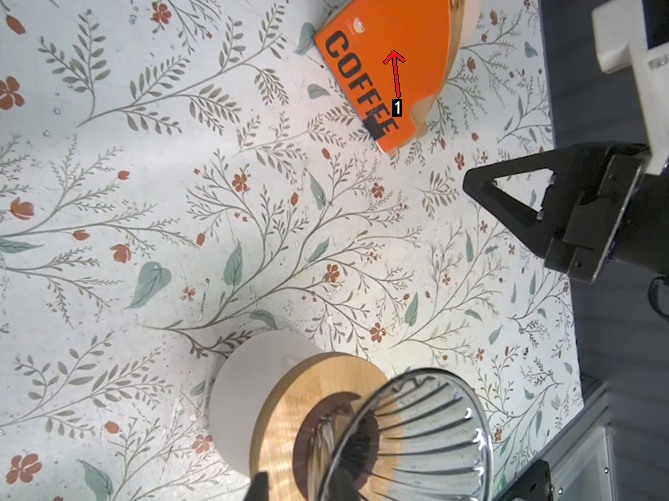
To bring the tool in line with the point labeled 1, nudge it right.
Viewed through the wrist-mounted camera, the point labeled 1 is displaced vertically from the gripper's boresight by 109mm up.
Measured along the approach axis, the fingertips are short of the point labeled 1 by 254mm.
